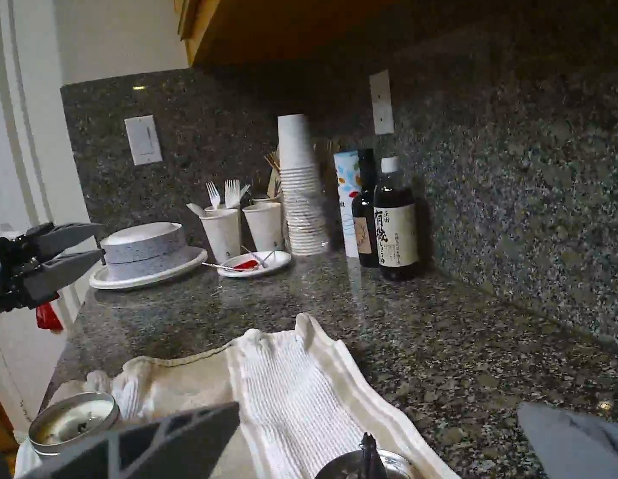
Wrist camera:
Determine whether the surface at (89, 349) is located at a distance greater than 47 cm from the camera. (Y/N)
Y.
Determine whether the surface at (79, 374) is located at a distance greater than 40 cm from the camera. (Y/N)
Y.
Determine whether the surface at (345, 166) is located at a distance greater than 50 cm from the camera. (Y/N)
Y.
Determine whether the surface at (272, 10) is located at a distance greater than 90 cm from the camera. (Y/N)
N.
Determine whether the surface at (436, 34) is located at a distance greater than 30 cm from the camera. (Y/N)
Y.
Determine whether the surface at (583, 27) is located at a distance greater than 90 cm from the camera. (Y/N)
N.
